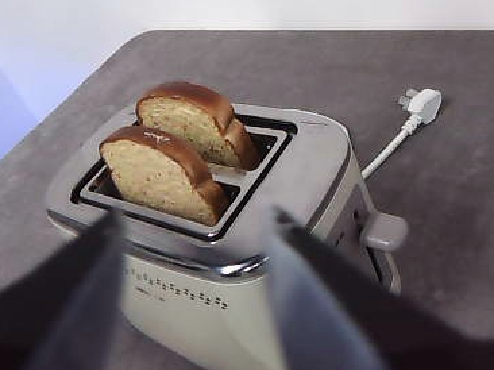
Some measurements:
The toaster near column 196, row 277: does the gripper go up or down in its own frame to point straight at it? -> down
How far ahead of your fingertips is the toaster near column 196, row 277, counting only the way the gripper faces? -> 8.3in
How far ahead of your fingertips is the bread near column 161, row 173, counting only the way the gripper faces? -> 10.8in
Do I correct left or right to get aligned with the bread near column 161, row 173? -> left
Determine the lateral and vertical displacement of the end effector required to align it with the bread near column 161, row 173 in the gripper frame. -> left: 1.0in, down: 5.3in
